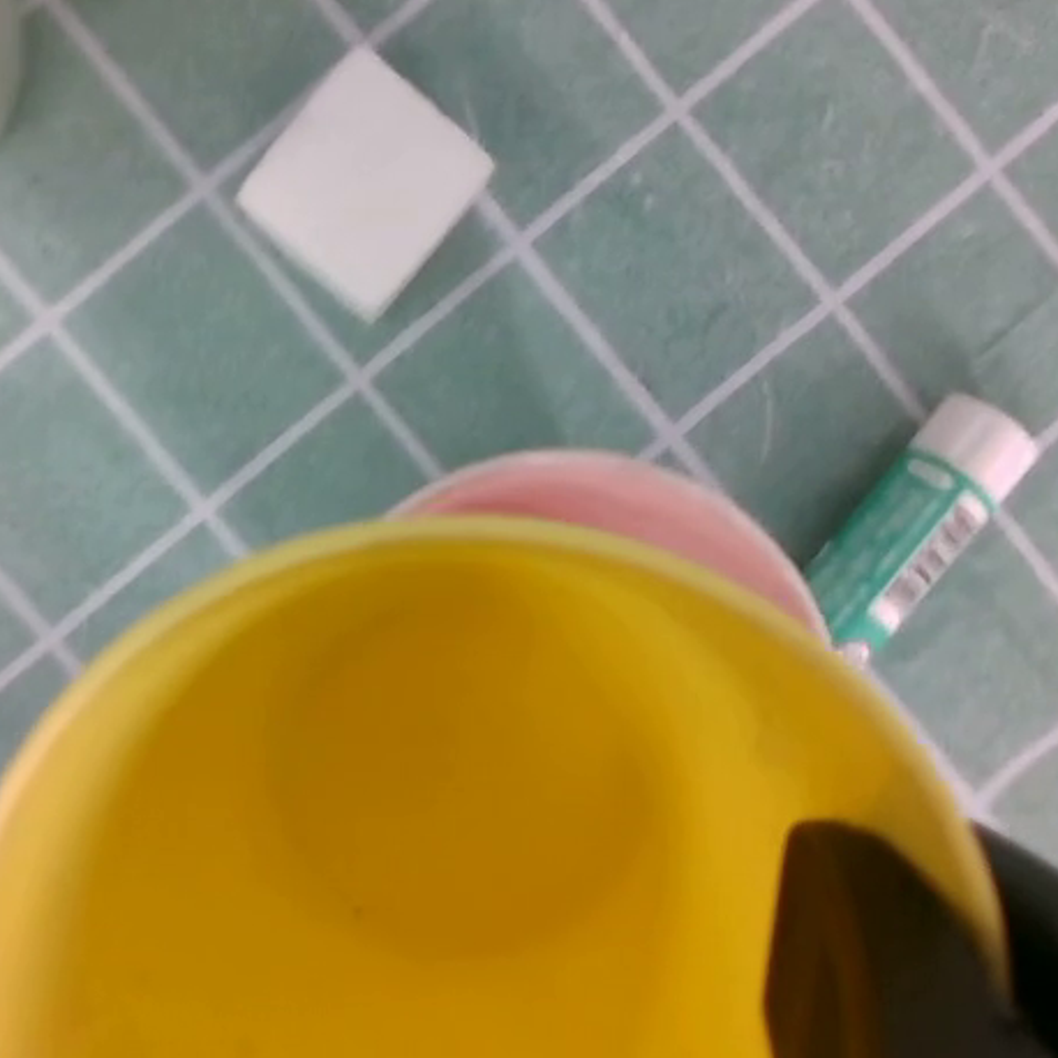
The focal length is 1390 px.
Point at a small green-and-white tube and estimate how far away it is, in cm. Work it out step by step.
Location: (911, 532)
Opposite edges: (873, 488), (955, 556)
Apparent size = √((955 - 873)² + (556 - 488)²) = 107 px
True size ≈ 2.1 cm
Depth = focal length · true size / apparent size = 1390 · 2.1 / 107 = 27.3 cm
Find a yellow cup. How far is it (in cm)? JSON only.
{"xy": [437, 825], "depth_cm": 16.9}
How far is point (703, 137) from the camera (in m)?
0.292
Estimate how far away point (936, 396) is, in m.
0.295
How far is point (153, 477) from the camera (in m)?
0.289
